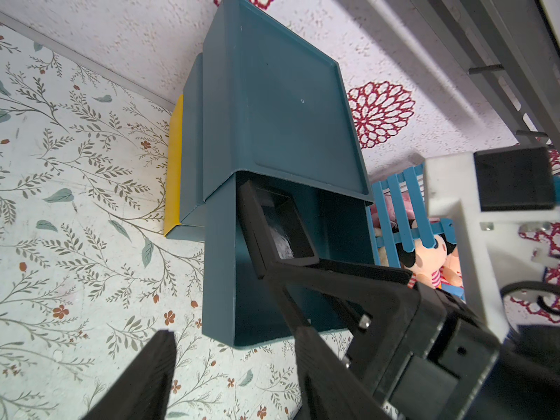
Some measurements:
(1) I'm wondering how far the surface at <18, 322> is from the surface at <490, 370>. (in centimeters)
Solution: 37.4
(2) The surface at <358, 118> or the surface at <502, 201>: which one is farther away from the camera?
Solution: surface at <358, 118>
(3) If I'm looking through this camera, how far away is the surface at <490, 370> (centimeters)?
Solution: 10.9
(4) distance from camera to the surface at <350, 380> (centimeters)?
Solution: 6.9
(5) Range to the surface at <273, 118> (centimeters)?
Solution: 22.7
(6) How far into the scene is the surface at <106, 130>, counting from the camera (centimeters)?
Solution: 32.0
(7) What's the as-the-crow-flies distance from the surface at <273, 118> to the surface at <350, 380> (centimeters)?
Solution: 20.4
